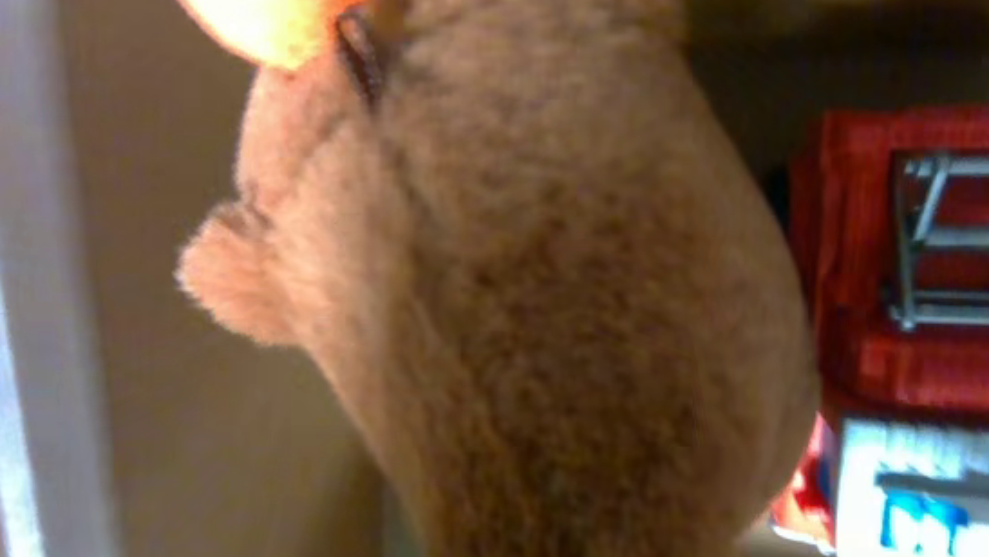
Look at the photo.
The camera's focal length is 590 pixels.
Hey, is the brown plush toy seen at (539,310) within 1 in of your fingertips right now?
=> no
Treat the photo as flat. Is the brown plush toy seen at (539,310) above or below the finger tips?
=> above
